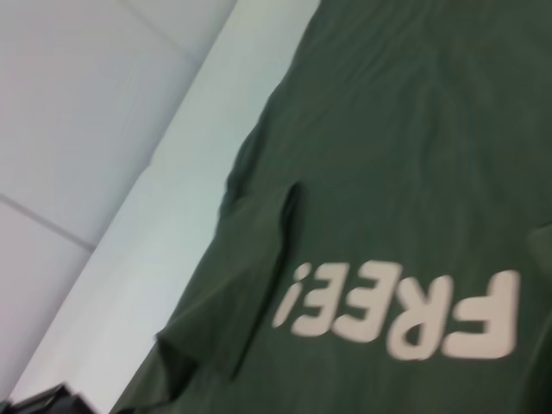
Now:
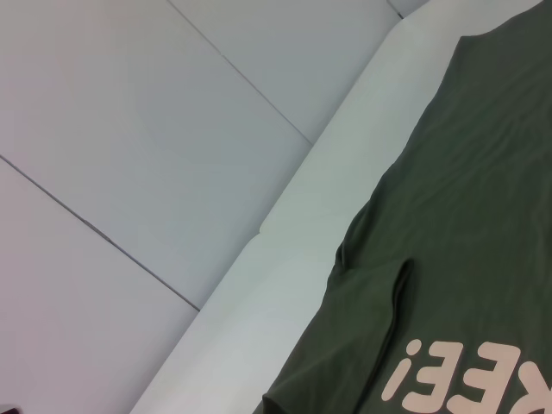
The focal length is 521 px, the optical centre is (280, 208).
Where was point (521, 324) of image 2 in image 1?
[400, 241]
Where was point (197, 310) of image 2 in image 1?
[91, 251]
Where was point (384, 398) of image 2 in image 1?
[275, 325]
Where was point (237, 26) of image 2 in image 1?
out of view
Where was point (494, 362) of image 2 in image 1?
[377, 280]
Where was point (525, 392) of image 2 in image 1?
[406, 308]
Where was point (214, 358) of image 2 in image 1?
[109, 299]
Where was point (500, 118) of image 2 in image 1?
[381, 29]
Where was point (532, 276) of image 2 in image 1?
[410, 192]
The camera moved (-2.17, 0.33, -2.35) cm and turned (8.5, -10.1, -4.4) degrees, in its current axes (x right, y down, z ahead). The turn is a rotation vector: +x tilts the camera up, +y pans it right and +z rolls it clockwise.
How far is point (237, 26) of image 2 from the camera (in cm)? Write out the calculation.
Match in image 1: out of view, so can't triangulate
Depth by eye ≈ 95.7 cm
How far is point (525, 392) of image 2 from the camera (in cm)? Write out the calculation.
Match in image 1: (406, 308)
Lens distortion: small
With the camera's turn undone = (406, 308) rotated by (-8.5, 10.1, 4.4) degrees = (505, 415)
Shift in y = 415 - 392 = 23 px
Pixels from centre = 415 - 208 = 207 px
Depth = (focal length * move down - pixels from centre * move ahead) / shift = (521 * 0.33 - 207 * (-2.35)) / 23 = (171.93 - (-486.45)) / 23 = 658.38 / 23 = 28.6 cm
